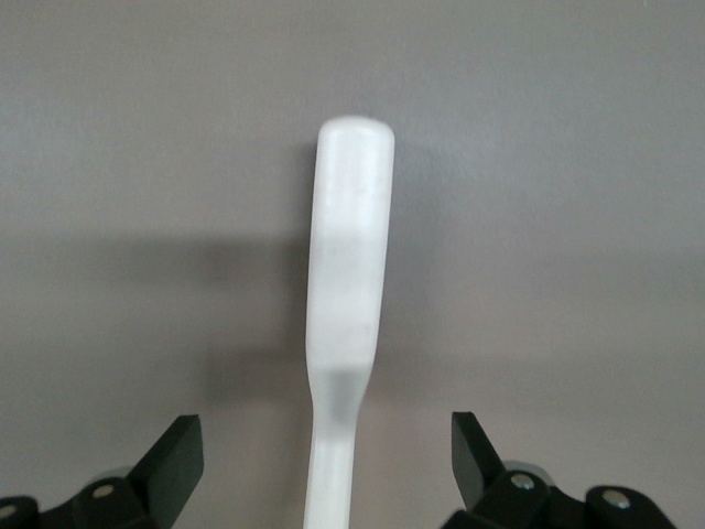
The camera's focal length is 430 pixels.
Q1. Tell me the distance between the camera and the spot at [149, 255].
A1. 24.6 centimetres

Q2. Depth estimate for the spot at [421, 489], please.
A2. 26.4 centimetres

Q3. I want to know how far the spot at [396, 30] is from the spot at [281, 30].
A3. 6.2 centimetres

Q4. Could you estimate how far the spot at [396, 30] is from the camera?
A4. 23.1 centimetres

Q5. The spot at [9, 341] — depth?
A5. 24.5 centimetres

